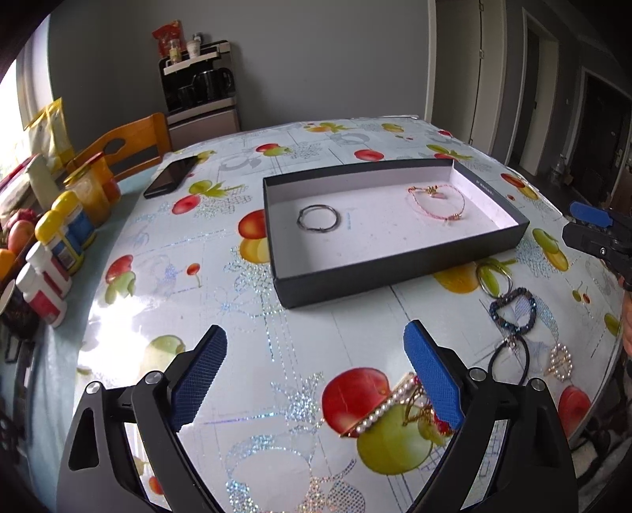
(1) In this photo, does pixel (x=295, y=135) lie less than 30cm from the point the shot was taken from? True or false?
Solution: False
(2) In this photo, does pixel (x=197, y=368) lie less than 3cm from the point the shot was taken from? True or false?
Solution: False
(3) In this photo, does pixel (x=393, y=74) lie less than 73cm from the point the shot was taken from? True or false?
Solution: False
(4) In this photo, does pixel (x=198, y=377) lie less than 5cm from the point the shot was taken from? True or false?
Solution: False
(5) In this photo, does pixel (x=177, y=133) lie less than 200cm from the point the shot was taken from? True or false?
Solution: True
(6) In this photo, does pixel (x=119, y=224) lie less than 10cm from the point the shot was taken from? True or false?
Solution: False
